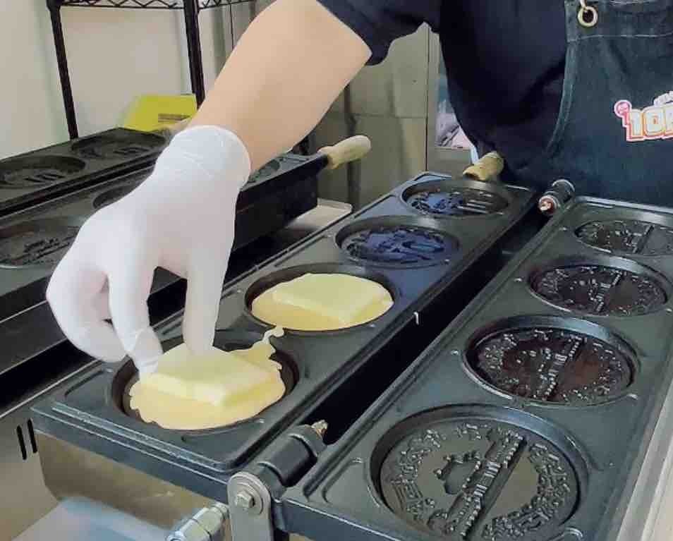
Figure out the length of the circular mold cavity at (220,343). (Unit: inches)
4.5
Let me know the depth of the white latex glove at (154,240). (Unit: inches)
30.2
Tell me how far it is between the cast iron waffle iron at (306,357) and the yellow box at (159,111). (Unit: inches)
27.1
